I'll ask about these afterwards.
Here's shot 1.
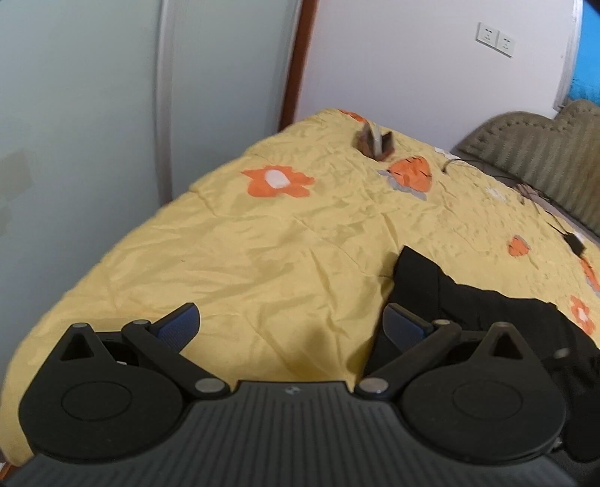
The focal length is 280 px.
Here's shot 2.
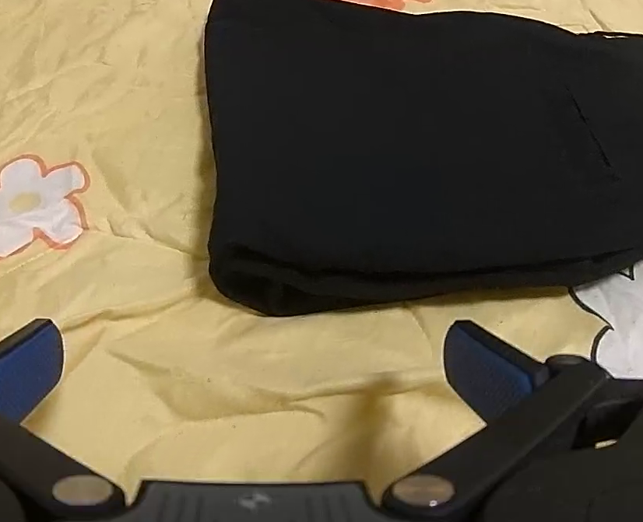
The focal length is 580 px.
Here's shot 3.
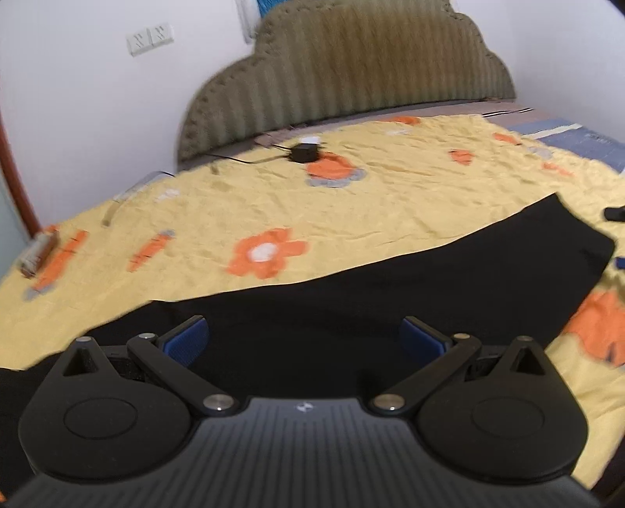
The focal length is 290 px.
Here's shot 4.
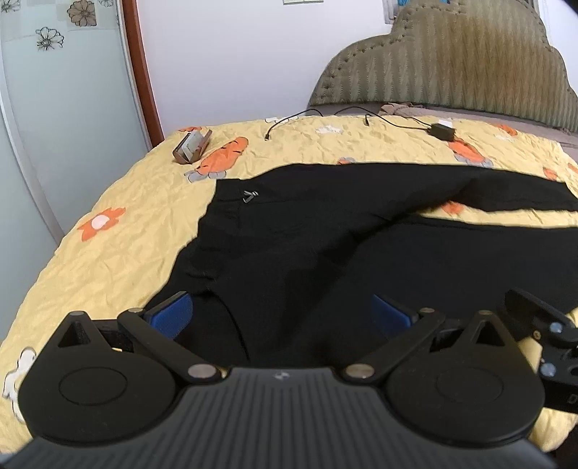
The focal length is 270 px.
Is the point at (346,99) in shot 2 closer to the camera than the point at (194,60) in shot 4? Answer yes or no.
Yes.

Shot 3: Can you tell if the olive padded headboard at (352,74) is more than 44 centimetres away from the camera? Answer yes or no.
Yes.

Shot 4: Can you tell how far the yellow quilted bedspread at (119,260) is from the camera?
31.5 centimetres.

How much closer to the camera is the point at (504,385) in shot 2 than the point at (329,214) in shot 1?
21.0 centimetres.

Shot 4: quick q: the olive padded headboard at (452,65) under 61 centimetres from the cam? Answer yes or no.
No.

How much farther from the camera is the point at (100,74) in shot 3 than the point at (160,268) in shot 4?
45.3 centimetres.

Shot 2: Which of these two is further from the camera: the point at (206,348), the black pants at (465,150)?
The black pants at (465,150).

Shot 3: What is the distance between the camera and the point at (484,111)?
109.9 centimetres.

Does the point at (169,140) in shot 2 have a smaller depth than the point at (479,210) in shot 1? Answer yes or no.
Yes.

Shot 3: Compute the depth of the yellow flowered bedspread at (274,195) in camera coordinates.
46.9 centimetres.

